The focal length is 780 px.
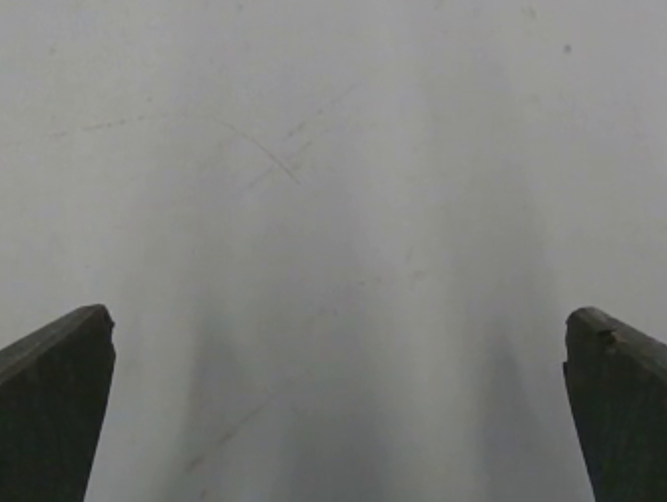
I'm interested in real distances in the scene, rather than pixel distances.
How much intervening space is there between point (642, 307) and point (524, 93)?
7.0 cm

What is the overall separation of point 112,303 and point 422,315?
3.24 inches

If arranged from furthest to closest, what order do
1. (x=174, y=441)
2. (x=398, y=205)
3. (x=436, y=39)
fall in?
(x=436, y=39)
(x=398, y=205)
(x=174, y=441)

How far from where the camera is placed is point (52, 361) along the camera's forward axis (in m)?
0.122

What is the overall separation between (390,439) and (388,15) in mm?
129

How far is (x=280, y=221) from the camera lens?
216 millimetres

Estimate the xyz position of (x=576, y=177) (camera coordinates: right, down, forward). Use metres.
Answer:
(0.067, -0.020, 0.214)

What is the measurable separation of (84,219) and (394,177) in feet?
0.288

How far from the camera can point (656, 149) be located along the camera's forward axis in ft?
0.708

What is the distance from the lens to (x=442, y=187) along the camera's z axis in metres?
0.216

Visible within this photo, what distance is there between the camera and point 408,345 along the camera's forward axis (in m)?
0.199

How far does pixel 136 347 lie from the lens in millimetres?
204

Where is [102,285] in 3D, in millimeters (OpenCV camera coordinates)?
(-62, 9, 212)

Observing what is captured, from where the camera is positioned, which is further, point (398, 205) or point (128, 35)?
point (128, 35)

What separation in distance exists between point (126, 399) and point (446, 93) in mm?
123

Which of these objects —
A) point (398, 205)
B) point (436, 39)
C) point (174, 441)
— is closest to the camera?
point (174, 441)

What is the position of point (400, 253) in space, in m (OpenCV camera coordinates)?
(0.018, 0.000, 0.209)

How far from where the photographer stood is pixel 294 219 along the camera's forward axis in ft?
0.707

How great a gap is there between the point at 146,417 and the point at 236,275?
4.3 centimetres

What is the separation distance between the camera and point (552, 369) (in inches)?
7.64

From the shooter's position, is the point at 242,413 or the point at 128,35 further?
the point at 128,35

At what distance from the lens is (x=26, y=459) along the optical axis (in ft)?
0.370

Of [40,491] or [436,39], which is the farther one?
[436,39]
